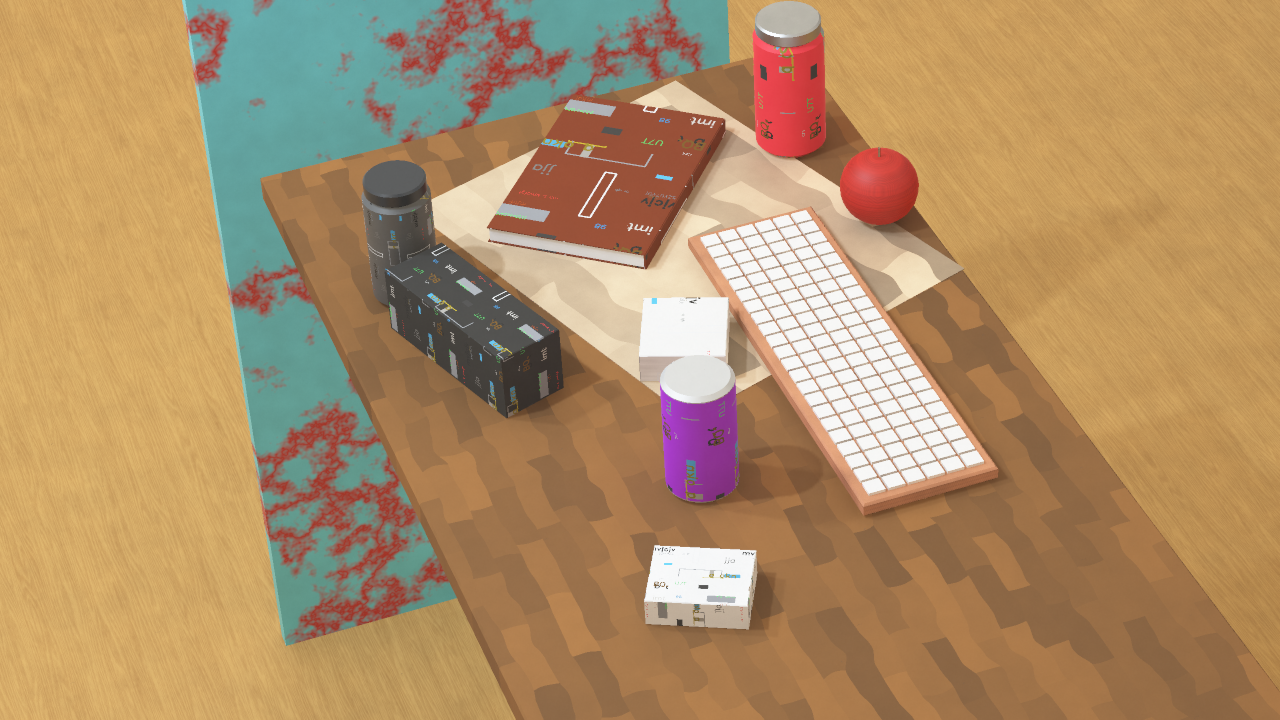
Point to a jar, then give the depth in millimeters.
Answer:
(395, 217), 3149 millimeters

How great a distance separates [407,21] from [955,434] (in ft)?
3.06

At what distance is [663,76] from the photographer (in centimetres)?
380.3

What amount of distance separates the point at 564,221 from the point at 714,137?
0.662 feet

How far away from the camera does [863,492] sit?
295.8 cm

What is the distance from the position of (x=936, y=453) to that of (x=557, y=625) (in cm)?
38.5

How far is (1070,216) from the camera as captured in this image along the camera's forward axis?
4719 millimetres

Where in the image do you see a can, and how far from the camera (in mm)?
(699, 428), 2921 mm

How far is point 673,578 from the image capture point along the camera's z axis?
9.391 ft

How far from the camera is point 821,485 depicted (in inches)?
117.75

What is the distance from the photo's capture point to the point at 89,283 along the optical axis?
4708mm

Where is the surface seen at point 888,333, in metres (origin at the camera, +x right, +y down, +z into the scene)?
(0.232, -0.025, 3.129)

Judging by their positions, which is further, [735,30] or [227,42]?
[735,30]

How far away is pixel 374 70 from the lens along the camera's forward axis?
12.013ft

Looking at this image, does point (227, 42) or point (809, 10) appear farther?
point (227, 42)

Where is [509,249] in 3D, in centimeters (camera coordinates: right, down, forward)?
(-12.8, -10.8, 329.0)

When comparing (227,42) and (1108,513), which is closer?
(1108,513)

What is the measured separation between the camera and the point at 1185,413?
4.37 m

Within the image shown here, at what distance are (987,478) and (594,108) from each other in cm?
68.9
